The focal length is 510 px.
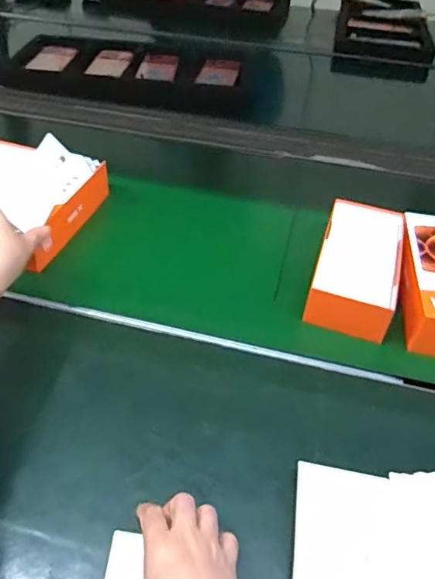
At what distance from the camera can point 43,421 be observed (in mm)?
471

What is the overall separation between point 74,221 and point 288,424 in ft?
1.24

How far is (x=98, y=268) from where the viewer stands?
0.64 metres

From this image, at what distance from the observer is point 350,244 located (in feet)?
1.97

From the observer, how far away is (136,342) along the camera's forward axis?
533 mm

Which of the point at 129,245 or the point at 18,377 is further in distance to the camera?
the point at 129,245

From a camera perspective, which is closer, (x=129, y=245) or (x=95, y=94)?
(x=129, y=245)

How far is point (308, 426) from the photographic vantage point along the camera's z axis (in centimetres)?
47.5

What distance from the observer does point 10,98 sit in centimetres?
92.6

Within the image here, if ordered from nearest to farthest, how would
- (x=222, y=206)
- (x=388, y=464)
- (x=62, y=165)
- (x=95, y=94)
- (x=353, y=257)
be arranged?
(x=388, y=464) < (x=353, y=257) < (x=62, y=165) < (x=222, y=206) < (x=95, y=94)

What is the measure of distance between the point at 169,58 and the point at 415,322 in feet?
2.61

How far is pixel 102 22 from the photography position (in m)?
1.32

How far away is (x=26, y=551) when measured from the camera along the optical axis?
1.329ft

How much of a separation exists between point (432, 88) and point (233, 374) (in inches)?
40.29

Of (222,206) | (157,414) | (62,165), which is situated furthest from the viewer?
(222,206)

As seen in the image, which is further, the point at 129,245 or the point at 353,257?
the point at 129,245

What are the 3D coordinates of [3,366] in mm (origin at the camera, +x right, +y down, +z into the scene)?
(-210, 74, 493)

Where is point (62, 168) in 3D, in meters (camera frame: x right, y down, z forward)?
(-0.200, -0.156, 0.640)

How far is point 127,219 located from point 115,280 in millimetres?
110

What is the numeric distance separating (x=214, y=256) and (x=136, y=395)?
0.23 metres

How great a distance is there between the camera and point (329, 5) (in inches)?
58.78

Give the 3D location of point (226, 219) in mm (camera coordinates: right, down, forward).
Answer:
(12, -98, 706)

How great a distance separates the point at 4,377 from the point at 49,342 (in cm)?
5.5
